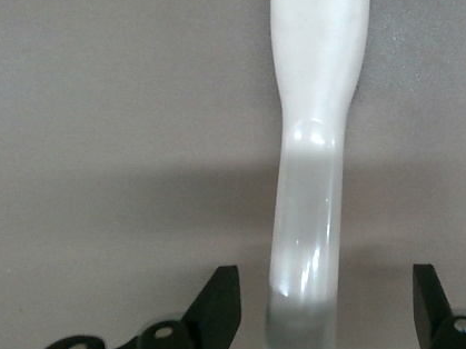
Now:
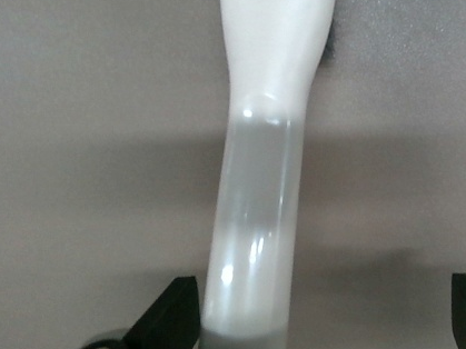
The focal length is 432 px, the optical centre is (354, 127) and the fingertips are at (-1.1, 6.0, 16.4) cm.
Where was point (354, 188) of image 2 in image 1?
[376, 199]
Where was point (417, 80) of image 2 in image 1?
[428, 104]
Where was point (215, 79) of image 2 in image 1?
[253, 107]
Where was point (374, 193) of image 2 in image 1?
[393, 203]
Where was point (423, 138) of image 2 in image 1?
[434, 154]
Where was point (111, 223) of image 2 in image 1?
[160, 236]
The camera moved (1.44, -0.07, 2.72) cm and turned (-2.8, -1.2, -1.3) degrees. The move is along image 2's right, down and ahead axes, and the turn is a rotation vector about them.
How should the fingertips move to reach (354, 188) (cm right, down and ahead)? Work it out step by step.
In image 1: (376, 199)
Lens distortion: small
Corrected for the turn = (376, 199) rotated by (2.8, 1.2, 1.3) degrees = (384, 178)
Parallax in x = 384 − 354 = 30 px
Pixels from centre = 384 − 354 = 30 px
Depth = (focal length × move right − pixels from centre × move ahead) ÷ parallax = (432 × 1.44 − 30 × 2.72) ÷ 30 = (622.08 − 81.6) ÷ 30 = 540.48 ÷ 30 = 18.0 cm
Right of the camera = (x − centre x) × depth ÷ focal length = (354 − 354) × 18.0 ÷ 432 = 0.0 cm
Down from the camera = (y − centre y) × depth ÷ focal length = (188 − 127) × 18.0 ÷ 432 = 2.5 cm
From the fingertips = (right, down, depth) − fingertips = (0.0, 2.5, 18.0) − (-1.1, 6.0, 16.4) = (1.1, -3.5, 1.6) cm
Between the fingers? no
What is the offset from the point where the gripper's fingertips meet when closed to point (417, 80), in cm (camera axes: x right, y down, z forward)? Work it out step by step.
In image 1: (428, 104)
Lens distortion: small
Corrected for the turn = (428, 104) rotated by (2.8, 1.2, 1.3) degrees = (438, 84)
Parallax in x = 438 − 417 = 21 px
Pixels from centre = 438 − 354 = 84 px
Depth = (focal length × move right − pixels from centre × move ahead) ÷ parallax = (432 × 1.44 − 84 × 2.72) ÷ 21 = (622.08 − 228.48) ÷ 21 = 393.6 ÷ 21 = 18.7 cm
Right of the camera = (x − centre x) × depth ÷ focal length = (417 − 354) × 18.7 ÷ 432 = 2.7 cm
Down from the camera = (y − centre y) × depth ÷ focal length = (80 − 127) × 18.7 ÷ 432 = -2.0 cm
From the fingertips = (right, down, depth) − fingertips = (2.7, -2.0, 18.7) − (-1.1, 6.0, 16.4) = (3.8, -8.0, 2.3) cm
Between the fingers? no
